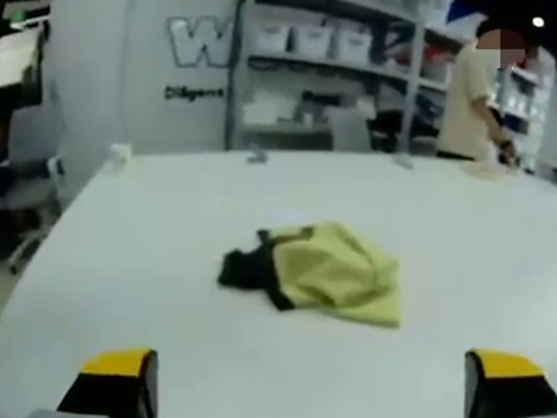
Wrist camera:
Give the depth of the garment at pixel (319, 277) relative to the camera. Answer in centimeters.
39cm
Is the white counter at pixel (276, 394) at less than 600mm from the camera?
Yes
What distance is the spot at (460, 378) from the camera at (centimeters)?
26cm
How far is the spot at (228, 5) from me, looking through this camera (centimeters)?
235cm
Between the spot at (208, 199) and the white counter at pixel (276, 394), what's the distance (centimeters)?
51cm
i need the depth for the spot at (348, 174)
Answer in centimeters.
98cm
